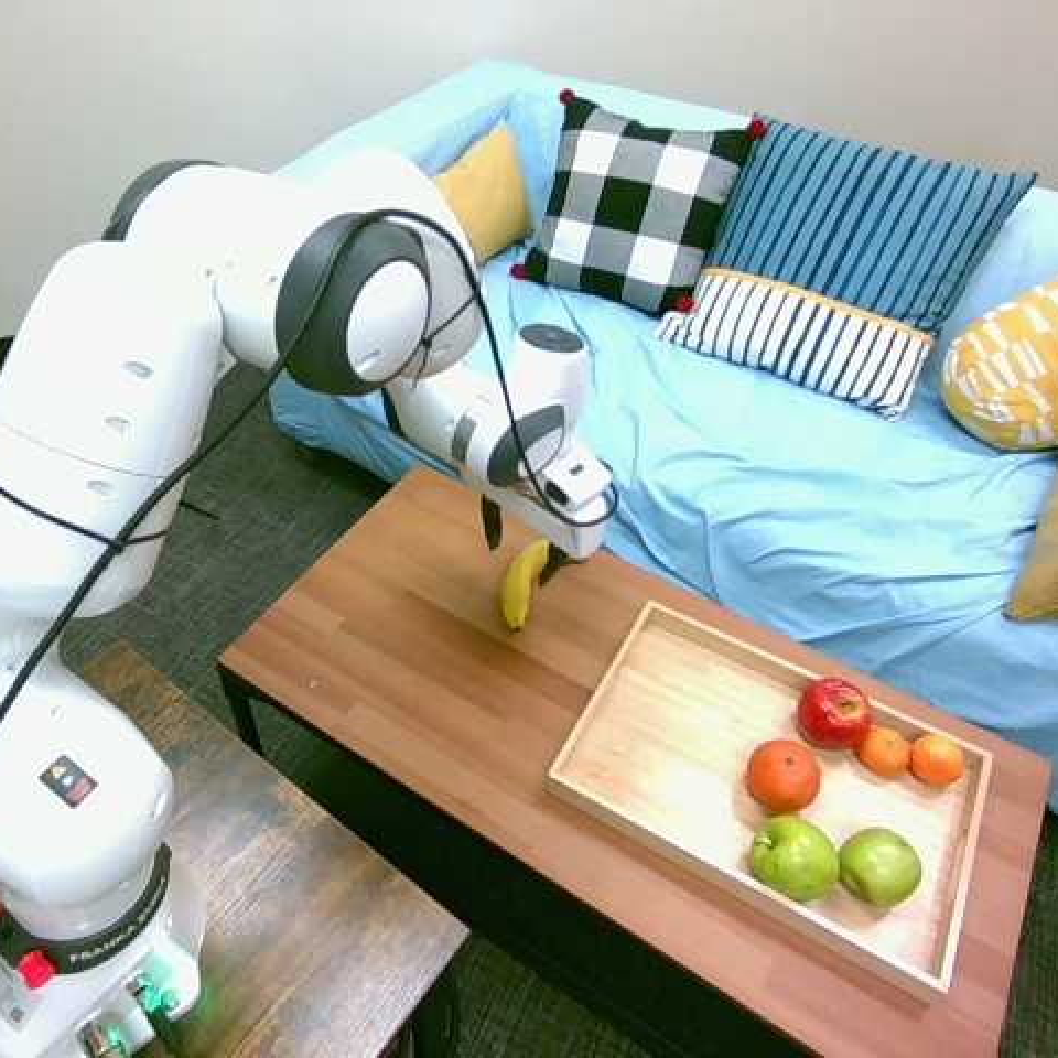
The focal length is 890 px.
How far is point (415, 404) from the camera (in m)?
0.91
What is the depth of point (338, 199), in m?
0.59
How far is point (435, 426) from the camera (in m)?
0.90
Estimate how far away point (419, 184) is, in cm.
58.5
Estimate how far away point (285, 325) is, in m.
0.50
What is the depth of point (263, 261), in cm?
50.2
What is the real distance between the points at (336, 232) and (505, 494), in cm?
60.6
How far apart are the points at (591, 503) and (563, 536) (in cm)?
5.9
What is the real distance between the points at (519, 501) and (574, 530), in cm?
8.7
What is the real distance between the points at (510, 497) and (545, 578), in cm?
11.9
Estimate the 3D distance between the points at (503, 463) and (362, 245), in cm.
40.6
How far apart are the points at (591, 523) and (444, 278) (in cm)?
45.7
